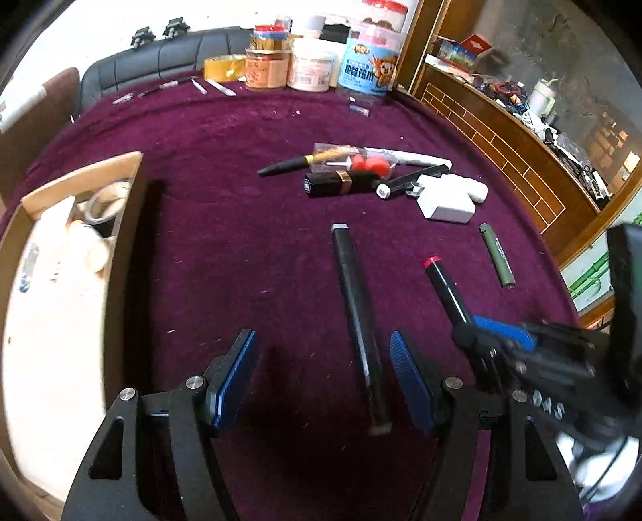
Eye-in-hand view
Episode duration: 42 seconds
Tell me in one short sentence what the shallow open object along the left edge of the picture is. It is a shallow tan box or tray with a pale inside.
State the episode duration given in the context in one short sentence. The episode lasts 42 seconds.
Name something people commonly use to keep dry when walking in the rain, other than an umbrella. A raincoat
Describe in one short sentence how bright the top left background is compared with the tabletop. The top left background is very bright and washed out, while the tabletop is much darker.
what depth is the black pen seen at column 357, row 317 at 150 millimeters.
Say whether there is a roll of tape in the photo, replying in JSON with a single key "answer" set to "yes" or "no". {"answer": "yes"}
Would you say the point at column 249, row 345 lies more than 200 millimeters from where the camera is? no
